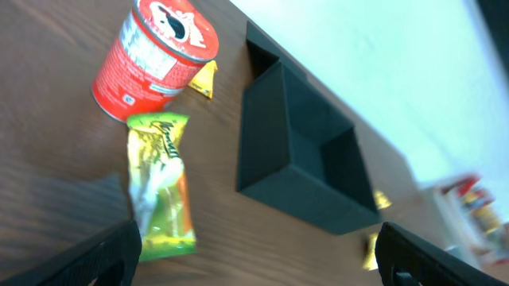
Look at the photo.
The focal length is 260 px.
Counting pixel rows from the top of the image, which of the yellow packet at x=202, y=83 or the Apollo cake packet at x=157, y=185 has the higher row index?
the Apollo cake packet
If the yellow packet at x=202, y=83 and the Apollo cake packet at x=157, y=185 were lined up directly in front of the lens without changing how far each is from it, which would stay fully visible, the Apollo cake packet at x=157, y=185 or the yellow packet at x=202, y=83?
the Apollo cake packet
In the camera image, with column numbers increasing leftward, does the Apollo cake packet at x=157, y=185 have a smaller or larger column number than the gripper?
larger
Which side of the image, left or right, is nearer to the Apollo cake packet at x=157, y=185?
left
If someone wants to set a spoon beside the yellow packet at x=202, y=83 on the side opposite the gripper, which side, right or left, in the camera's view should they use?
left
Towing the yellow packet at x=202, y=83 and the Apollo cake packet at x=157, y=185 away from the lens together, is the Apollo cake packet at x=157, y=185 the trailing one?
yes
